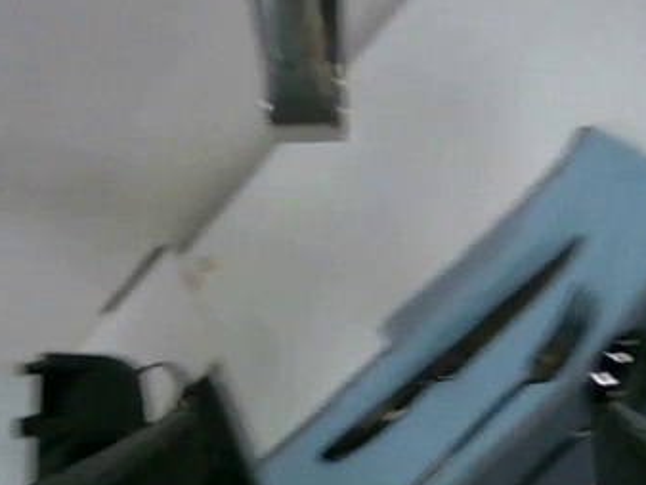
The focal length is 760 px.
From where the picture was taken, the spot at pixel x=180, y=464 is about 14 cm away.
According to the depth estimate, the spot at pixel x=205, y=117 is 73 cm from the camera.
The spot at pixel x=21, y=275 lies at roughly 76 cm from the camera.
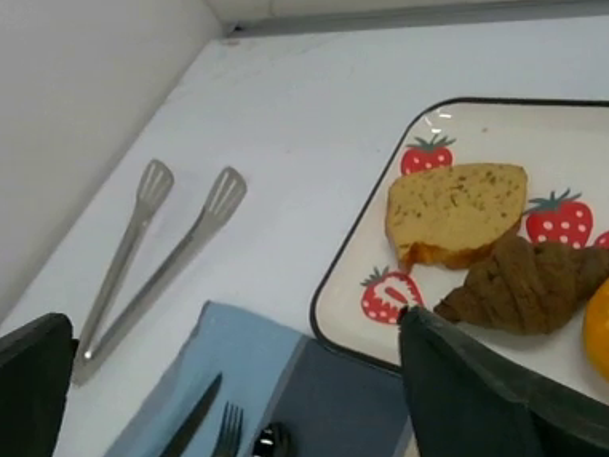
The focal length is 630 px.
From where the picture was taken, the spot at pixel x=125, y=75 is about 84 cm away.
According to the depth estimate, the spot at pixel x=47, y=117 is 77 cm from the camera.
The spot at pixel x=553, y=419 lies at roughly 8 cm from the camera.
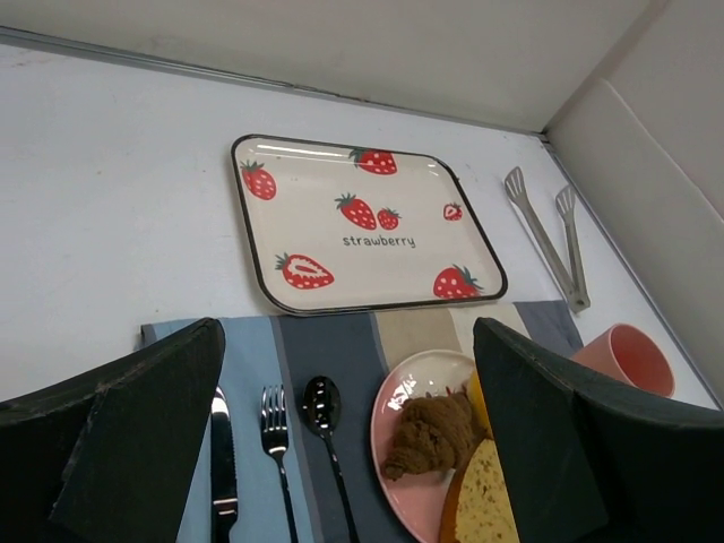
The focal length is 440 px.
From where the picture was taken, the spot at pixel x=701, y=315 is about 75 cm away.
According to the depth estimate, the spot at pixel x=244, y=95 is 63 cm from the camera.
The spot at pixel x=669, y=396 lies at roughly 44 cm from the camera.
